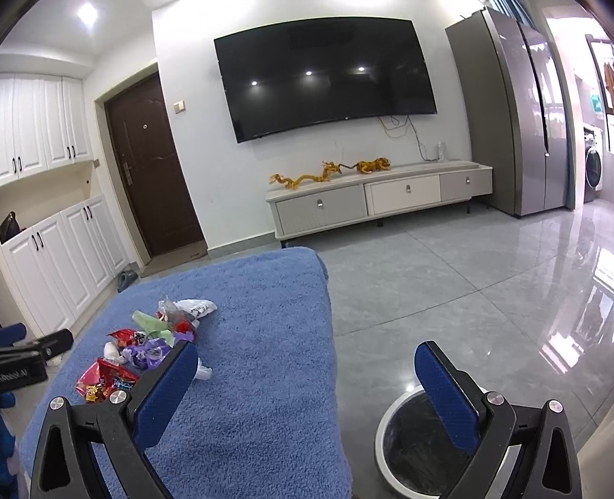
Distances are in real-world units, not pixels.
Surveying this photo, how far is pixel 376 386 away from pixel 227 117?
181.4 centimetres

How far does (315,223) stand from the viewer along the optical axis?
5.427 ft

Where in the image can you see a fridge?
[520,128]

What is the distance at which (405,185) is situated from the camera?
161.9 centimetres

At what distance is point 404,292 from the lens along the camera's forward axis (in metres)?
1.08

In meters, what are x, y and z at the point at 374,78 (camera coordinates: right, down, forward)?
(0.489, -1.259, 1.507)

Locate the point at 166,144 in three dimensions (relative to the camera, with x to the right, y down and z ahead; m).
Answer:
(-1.397, -1.086, 2.132)

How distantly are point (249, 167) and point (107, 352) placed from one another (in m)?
1.63

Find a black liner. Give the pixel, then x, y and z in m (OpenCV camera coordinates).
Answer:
[416,446], at (0.245, 0.425, 0.395)

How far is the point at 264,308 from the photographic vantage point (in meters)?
0.39

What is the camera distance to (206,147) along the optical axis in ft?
5.43

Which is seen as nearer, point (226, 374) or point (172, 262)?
point (226, 374)

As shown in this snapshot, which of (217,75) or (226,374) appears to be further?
(217,75)

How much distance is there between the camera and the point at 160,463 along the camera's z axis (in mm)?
158

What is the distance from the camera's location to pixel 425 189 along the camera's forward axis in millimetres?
1641

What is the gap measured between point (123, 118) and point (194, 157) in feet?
4.53

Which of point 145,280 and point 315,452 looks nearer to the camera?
point 315,452

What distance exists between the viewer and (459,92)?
161.0cm

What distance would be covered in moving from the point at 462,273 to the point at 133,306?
1316mm
